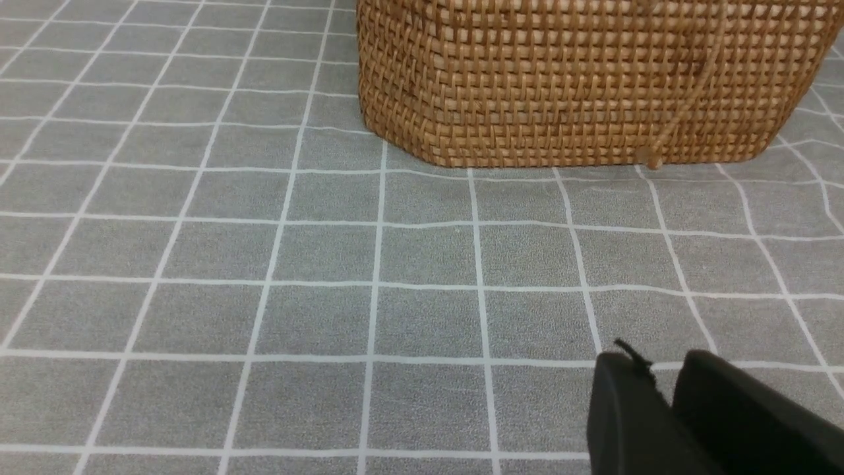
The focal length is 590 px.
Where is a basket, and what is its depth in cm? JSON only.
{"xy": [508, 83], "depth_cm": 28.1}
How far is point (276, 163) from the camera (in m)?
0.31
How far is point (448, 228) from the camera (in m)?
0.28
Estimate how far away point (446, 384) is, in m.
0.22
